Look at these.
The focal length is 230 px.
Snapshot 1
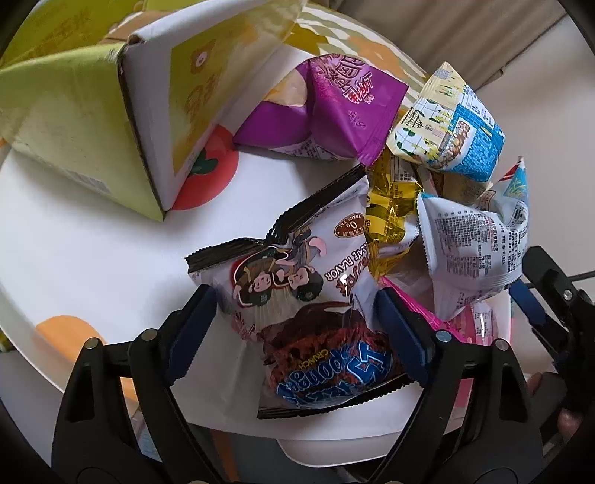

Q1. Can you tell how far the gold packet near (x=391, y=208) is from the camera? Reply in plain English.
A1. Approximately 131mm.

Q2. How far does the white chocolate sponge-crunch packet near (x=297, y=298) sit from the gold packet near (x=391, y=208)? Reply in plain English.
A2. Estimated: 86mm.

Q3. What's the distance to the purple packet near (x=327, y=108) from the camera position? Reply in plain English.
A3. About 108mm from the camera.

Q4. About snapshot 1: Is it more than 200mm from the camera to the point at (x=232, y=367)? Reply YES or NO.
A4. NO

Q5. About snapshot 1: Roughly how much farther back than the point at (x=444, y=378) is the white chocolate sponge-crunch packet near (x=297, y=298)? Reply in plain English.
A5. Looks like 36mm.

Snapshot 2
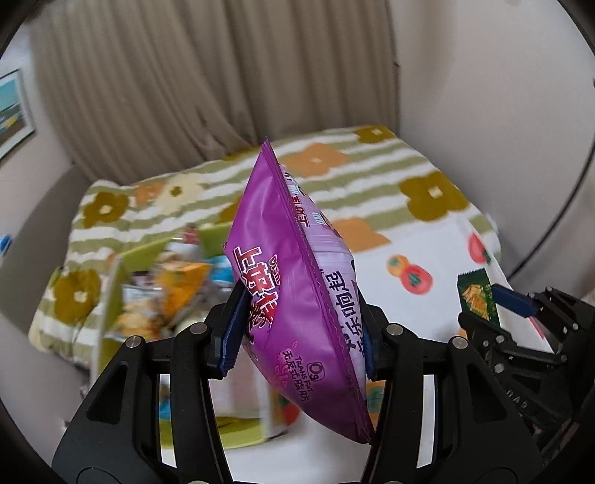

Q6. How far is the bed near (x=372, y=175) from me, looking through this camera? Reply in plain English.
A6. It's about 880mm away.

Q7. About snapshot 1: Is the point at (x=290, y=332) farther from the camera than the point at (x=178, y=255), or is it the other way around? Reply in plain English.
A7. Looks like the point at (x=178, y=255).

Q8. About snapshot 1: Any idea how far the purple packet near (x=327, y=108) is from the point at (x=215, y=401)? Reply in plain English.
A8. They're about 188mm apart.

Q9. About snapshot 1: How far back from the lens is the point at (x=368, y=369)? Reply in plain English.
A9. About 75mm from the camera.

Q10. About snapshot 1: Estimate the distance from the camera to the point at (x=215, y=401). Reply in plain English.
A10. The camera is 110mm from the point at (x=215, y=401).

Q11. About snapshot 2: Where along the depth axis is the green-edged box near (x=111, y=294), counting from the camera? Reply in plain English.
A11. The camera is 278mm from the green-edged box near (x=111, y=294).

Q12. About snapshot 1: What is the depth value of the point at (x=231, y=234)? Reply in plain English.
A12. 147mm from the camera.

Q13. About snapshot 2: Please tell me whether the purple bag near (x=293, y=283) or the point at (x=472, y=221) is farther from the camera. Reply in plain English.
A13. It's the point at (x=472, y=221).

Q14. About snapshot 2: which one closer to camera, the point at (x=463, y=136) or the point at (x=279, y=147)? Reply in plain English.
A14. The point at (x=463, y=136) is nearer.

